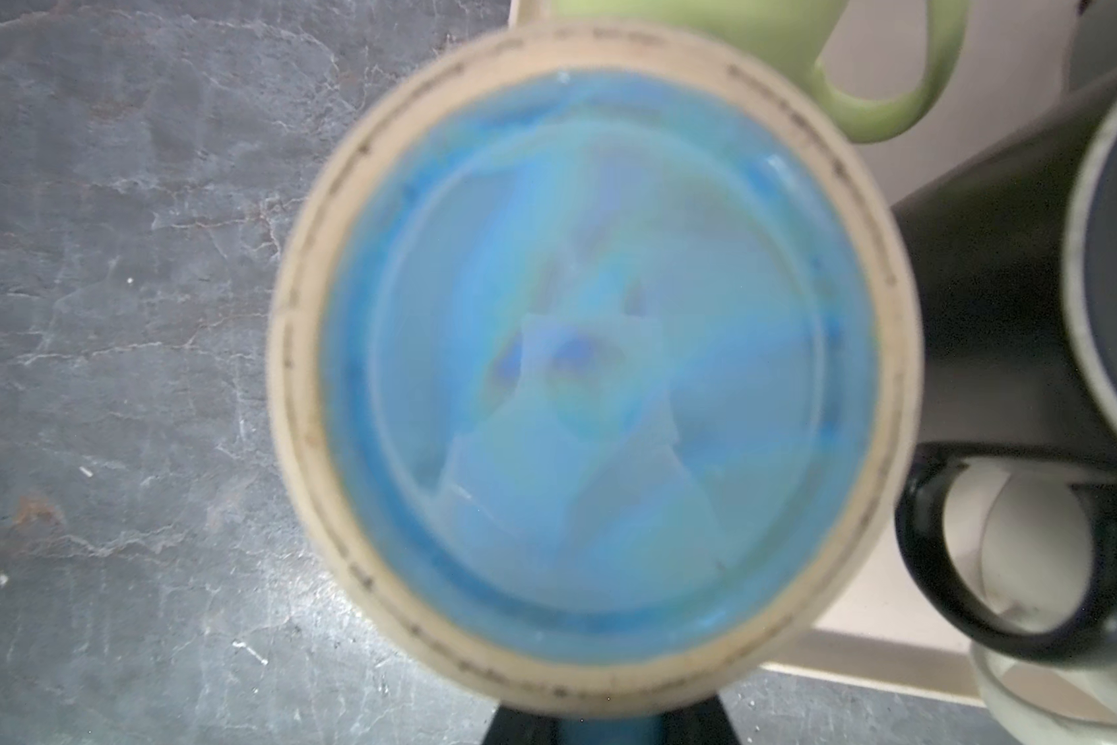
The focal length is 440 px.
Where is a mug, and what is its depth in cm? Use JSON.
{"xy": [1079, 244], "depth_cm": 7.0}
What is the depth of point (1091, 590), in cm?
8.9
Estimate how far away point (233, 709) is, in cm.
17.6
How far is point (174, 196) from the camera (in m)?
0.17
